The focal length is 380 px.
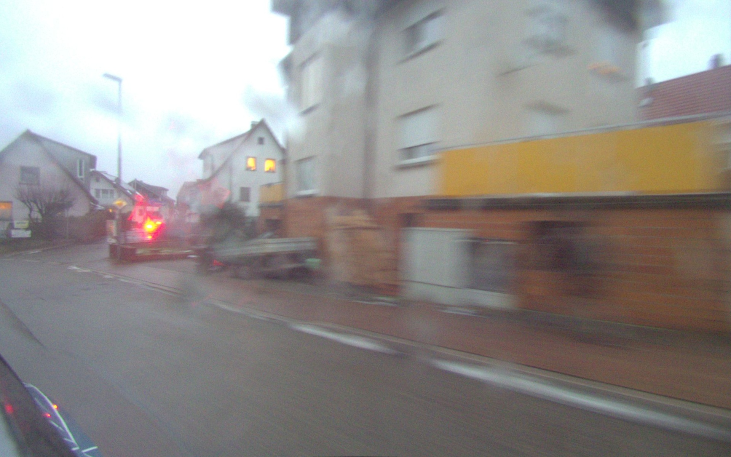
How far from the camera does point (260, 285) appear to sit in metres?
10.2

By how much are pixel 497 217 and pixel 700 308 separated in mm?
2829

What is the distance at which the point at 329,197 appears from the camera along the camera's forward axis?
11.0m

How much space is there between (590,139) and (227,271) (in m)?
9.94

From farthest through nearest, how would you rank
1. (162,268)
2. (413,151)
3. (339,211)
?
(162,268) → (339,211) → (413,151)

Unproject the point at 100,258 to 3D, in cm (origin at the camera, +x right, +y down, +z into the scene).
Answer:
(-1359, 160, 1991)

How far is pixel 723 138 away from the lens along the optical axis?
4741mm

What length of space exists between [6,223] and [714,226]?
39548 millimetres

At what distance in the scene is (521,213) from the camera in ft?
20.5

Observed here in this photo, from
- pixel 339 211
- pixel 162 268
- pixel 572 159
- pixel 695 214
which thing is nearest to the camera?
pixel 695 214

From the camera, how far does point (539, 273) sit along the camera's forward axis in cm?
603

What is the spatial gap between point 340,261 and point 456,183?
14.2 feet

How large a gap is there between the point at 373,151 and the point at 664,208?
7.66 m

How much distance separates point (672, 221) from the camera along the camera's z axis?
16.1ft

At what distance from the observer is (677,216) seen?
4.89 m

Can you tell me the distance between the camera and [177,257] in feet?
59.3

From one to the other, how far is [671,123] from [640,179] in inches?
30.4

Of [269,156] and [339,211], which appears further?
[269,156]

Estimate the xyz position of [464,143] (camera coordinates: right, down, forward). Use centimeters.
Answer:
(235, -183, 851)

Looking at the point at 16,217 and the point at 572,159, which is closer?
the point at 572,159

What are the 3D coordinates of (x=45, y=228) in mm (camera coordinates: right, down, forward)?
(-22060, 104, 26610)

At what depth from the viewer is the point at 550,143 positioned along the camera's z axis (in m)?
6.11

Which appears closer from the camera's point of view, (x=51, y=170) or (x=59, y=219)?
(x=59, y=219)
